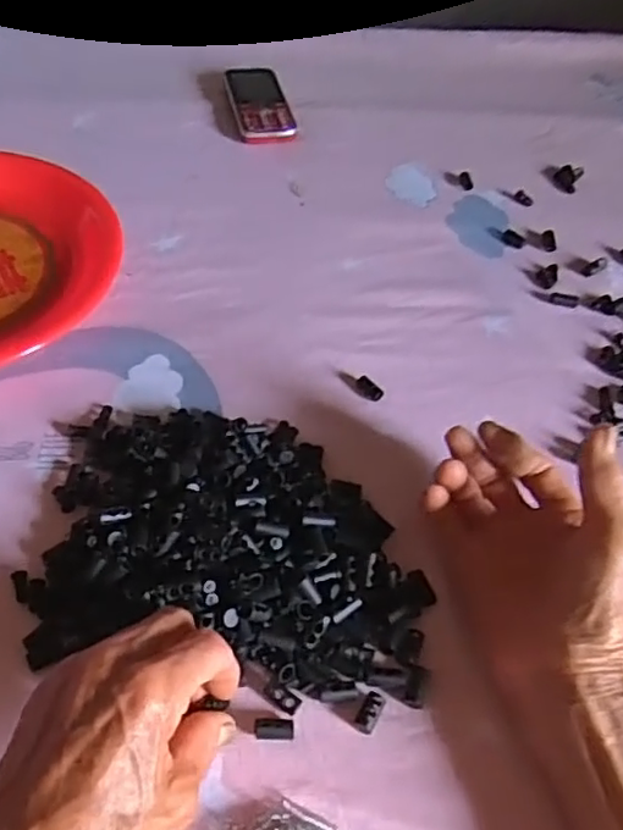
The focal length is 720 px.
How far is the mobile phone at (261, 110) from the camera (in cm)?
68.4
